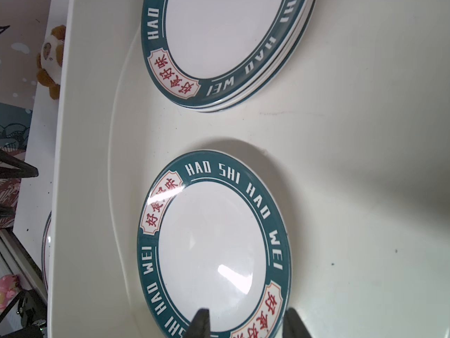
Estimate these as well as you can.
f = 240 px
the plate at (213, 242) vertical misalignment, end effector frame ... 5.9 centimeters down
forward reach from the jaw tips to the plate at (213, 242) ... 11.6 centimeters
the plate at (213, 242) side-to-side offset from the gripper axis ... 2.9 centimeters to the left
